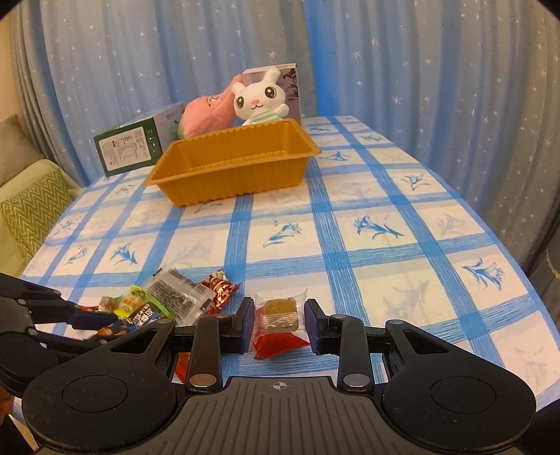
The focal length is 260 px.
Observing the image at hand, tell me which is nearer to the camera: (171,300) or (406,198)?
(171,300)

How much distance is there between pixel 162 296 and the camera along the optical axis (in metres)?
0.251

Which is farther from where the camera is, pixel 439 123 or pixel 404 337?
pixel 439 123

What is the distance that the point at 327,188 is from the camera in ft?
1.351

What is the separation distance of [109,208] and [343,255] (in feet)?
1.532

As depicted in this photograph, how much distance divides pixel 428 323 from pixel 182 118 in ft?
2.352

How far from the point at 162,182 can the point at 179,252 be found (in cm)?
11.5

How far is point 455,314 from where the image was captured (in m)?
0.207

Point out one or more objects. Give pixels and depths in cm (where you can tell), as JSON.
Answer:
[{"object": "orange tray", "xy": [230, 168], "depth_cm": 36.8}, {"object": "tablecloth", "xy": [367, 196], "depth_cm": 38.3}, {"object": "clear-wrapped amber candy", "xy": [280, 312]}]

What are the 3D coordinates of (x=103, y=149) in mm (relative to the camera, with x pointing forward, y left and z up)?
(566, 484, 254)

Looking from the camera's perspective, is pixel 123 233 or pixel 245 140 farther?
pixel 245 140

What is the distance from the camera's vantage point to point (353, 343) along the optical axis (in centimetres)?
7.5

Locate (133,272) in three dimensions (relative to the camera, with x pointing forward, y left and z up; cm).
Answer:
(30.9, 19.5, -4.1)

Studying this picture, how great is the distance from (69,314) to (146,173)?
489mm

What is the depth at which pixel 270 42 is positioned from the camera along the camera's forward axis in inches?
24.49

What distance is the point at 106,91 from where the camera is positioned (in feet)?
2.770

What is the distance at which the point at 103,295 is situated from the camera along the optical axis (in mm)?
281

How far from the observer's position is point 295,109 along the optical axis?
0.597 m
